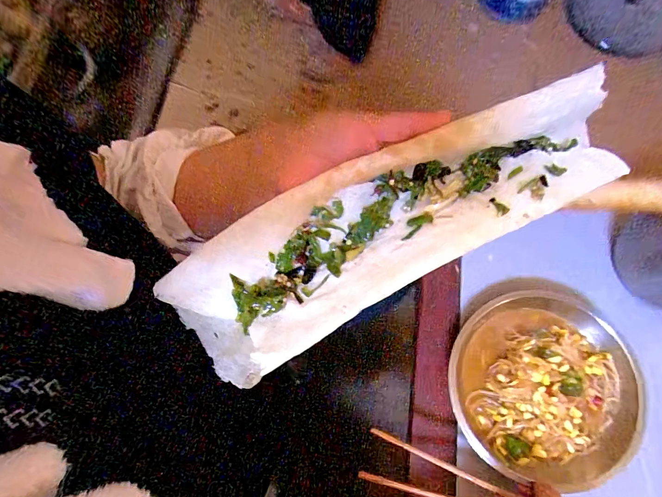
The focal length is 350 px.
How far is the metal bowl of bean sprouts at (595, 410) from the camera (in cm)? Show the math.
Endpoints: (556, 283), (557, 490)
Actual size ~ 21.9 cm
Size in the image = sqrt((557 - 556)**2 + (490 - 283)**2) = 207 px
Depth = focal length * actual size / size in the image = 350 * 21.9 / 207 = 37.0 cm
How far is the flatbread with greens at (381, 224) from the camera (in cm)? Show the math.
Endpoints: (187, 327), (606, 92)
Actual size ~ 34.6 cm
Size in the image = sqrt((606 - 187)**2 + (327 - 92)**2) = 480 px
Depth = focal length * actual size / size in the image = 350 * 34.6 / 480 = 25.2 cm
